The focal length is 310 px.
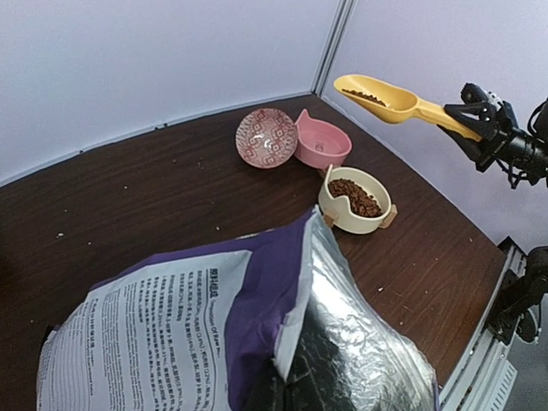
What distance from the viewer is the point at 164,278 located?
6.36 inches

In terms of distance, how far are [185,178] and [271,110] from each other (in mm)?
205

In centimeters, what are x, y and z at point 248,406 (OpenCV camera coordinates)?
(-0.7, 4.9, 6.3)

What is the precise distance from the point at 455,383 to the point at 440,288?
17.5cm

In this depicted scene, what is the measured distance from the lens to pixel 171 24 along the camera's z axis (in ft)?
1.610

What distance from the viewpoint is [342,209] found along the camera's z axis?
0.475 meters

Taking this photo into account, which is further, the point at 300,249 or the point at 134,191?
the point at 134,191

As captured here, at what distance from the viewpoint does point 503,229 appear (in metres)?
0.624

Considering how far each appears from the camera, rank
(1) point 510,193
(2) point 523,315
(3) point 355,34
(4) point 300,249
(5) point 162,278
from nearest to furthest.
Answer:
(4) point 300,249 → (5) point 162,278 → (2) point 523,315 → (1) point 510,193 → (3) point 355,34

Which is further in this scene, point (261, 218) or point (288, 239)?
point (261, 218)

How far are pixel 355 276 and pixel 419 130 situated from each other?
1.592ft

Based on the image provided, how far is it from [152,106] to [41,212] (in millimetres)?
316

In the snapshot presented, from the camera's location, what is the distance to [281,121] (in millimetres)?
571

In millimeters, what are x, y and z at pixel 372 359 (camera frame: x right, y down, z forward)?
(45, 70, 122)

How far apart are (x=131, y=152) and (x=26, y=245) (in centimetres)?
26.2

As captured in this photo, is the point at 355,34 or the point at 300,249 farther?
the point at 355,34

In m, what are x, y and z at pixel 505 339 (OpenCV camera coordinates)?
(0.422, 0.243, 0.407)

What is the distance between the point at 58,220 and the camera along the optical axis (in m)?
0.402

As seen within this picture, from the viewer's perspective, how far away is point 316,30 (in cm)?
73.9

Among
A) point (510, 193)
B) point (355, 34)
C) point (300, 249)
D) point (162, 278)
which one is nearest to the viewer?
point (300, 249)

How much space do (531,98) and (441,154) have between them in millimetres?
282

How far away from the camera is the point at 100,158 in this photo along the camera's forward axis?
511mm

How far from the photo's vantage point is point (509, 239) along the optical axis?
61.3 centimetres
